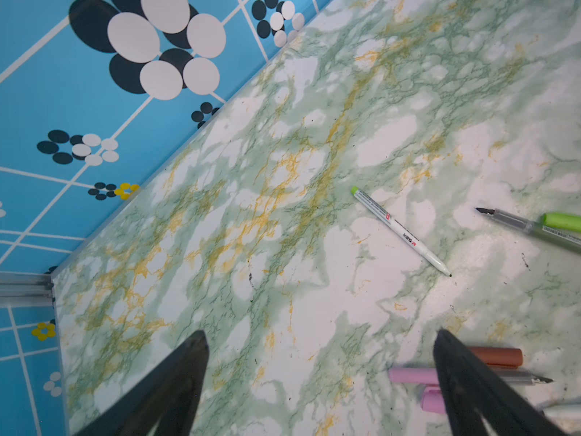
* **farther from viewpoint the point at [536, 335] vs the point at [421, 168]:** the point at [421, 168]
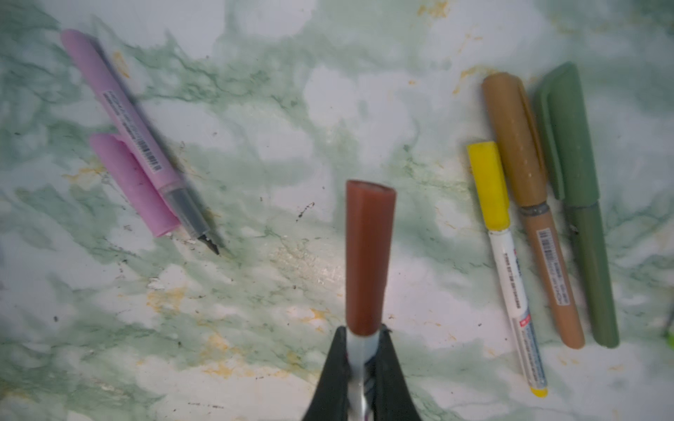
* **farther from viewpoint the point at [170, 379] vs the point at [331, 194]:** the point at [170, 379]
